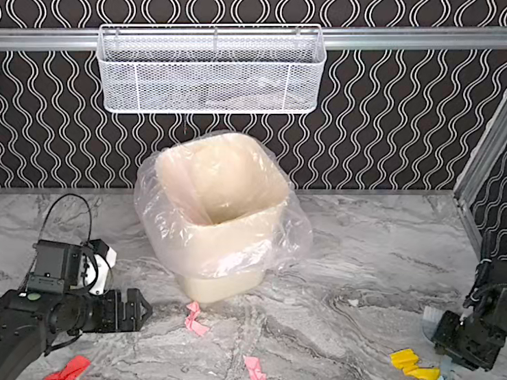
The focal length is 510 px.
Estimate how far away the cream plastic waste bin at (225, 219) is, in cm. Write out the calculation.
Edges: (165, 219), (285, 219)
Physical size ≈ 20.0 cm
Size in the image = 285 - 165 = 120 px
Depth = focal length · physical size / size in the image = 510 · 20.0 / 120 = 85.0 cm
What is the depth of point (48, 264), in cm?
69.2
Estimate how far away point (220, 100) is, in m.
0.914
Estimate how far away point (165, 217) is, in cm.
84.9
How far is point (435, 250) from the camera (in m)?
1.129
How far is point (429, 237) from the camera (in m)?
1.152
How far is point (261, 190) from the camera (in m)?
0.928
